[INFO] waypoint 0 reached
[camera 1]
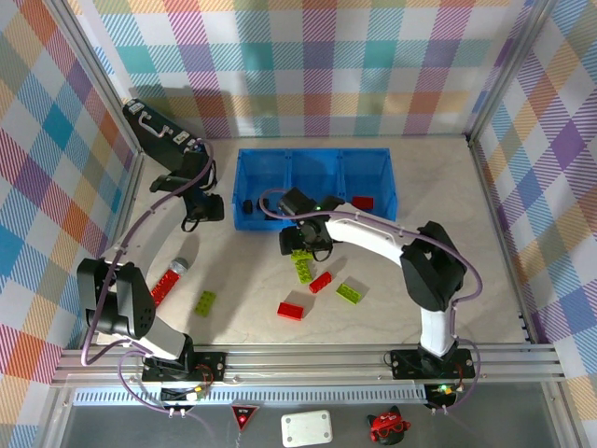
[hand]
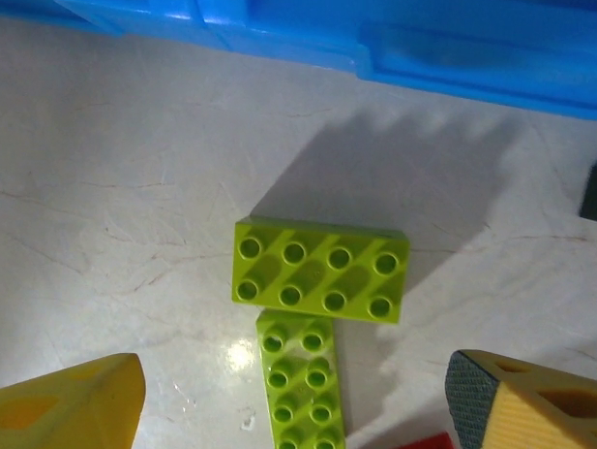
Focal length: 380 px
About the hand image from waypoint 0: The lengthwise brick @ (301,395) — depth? 0.158 m
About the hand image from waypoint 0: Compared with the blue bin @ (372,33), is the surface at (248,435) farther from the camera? Yes
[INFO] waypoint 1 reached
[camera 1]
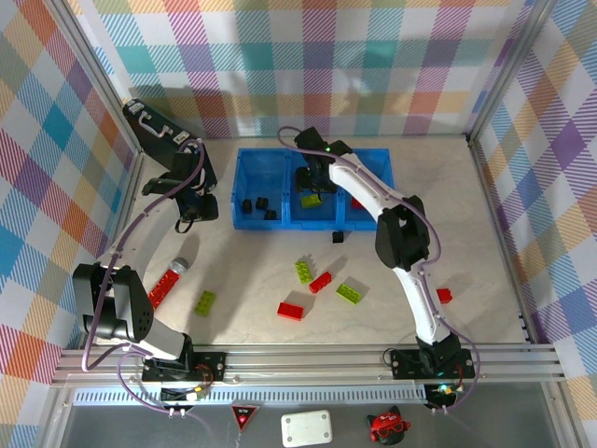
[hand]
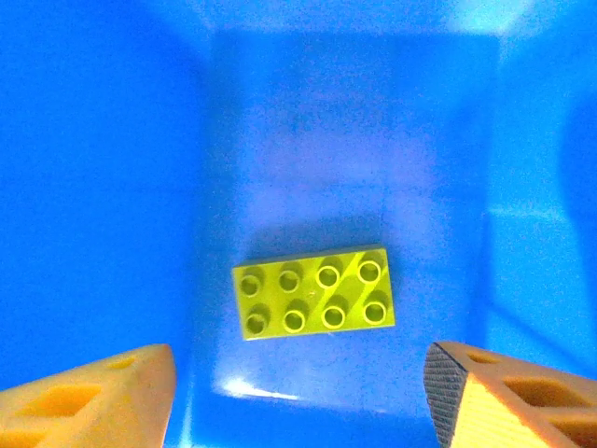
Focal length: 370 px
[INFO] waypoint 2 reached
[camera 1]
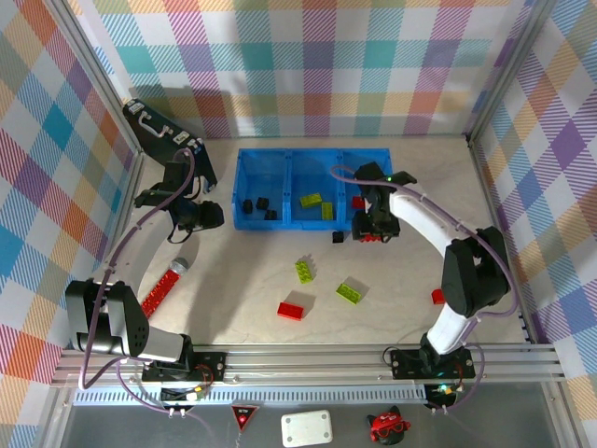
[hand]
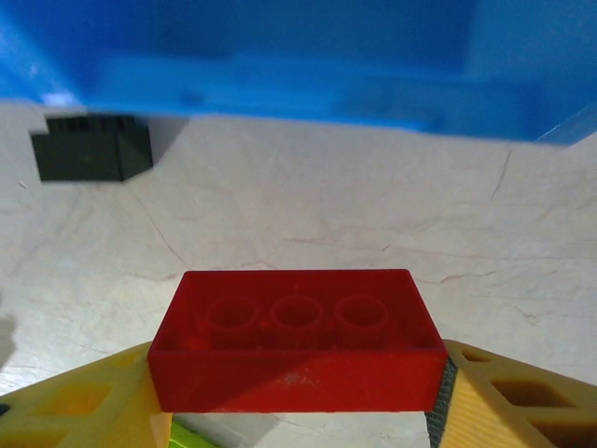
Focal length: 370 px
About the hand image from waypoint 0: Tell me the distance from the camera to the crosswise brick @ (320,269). 0.137 m
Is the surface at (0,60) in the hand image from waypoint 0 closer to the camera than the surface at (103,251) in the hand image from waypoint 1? No
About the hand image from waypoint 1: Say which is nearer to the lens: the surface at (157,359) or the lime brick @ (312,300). The surface at (157,359)
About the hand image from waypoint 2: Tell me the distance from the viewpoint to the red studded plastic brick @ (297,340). 0.085 m
